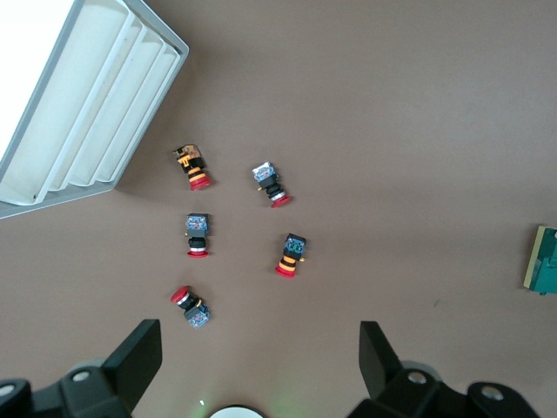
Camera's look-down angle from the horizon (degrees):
79°
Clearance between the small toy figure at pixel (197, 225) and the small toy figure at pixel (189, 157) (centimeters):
4 cm
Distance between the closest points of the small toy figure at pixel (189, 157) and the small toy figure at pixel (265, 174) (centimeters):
8 cm
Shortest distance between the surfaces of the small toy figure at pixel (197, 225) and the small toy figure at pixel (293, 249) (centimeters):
13 cm
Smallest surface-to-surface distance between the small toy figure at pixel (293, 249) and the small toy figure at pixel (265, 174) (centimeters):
6 cm
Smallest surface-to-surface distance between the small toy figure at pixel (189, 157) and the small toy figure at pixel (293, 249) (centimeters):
17 cm
